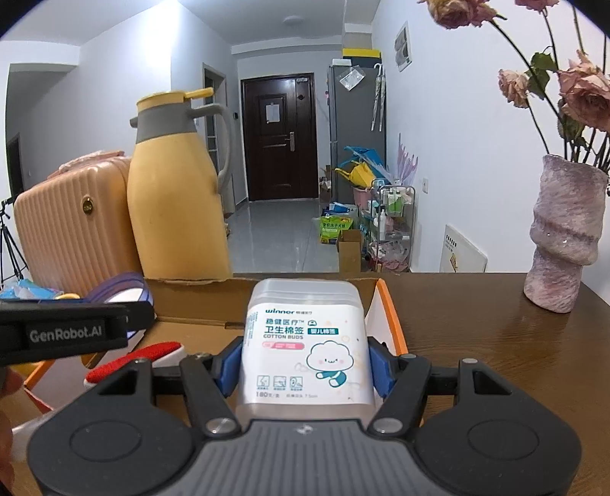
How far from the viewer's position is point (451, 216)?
1224 mm

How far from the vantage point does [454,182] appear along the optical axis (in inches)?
45.25

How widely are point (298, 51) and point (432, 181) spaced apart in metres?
3.53

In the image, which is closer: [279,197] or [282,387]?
[282,387]

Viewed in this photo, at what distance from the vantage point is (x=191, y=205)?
1.097 feet

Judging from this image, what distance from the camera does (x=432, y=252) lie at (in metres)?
1.51

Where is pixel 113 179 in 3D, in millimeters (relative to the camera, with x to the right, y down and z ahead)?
(-272, -136, 317)

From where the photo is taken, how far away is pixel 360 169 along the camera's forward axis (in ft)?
7.60

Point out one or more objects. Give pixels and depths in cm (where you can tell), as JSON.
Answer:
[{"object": "clear cotton-bud box", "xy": [305, 343]}, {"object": "red-and-white brush", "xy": [151, 351], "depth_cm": 24.1}]

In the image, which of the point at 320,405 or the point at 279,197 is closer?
the point at 320,405

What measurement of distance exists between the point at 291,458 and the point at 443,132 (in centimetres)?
153.8

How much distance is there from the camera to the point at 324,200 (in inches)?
142.63

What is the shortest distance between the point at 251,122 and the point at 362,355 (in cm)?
458.3

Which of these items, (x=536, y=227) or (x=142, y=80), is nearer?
(x=536, y=227)

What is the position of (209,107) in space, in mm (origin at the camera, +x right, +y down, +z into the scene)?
(-124, -216, 303)

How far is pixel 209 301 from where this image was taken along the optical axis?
0.34 m

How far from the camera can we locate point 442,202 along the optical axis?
131.3 cm

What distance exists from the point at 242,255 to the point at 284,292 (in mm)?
2556
